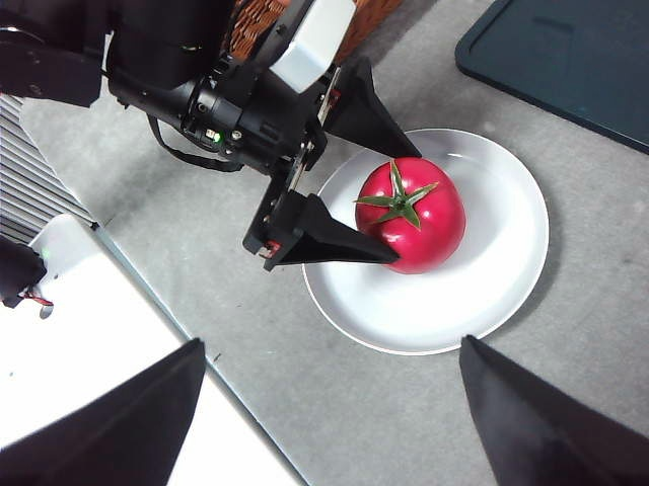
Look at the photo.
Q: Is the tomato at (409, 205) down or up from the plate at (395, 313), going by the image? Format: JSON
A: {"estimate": "up"}
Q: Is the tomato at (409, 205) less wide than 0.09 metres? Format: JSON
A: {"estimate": true}
